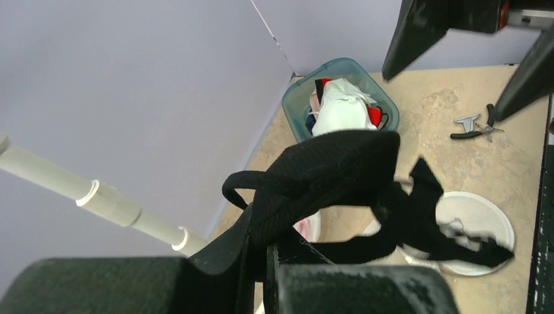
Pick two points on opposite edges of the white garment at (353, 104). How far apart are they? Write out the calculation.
True span ~ 13.8 cm
Endpoints: (321, 108), (375, 102)
Apparent span = sqrt((375 - 321)**2 + (108 - 102)**2) = 54 px
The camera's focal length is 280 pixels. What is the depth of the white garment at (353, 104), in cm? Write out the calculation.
Distance = focal length * true span / apparent span = 280 * 13.8 / 54 = 71.6 cm
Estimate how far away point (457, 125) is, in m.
0.65
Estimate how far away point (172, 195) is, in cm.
75.7
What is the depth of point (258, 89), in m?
0.95
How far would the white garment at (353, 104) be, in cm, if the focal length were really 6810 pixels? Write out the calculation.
Distance = focal length * true span / apparent span = 6810 * 13.8 / 54 = 1740.3 cm
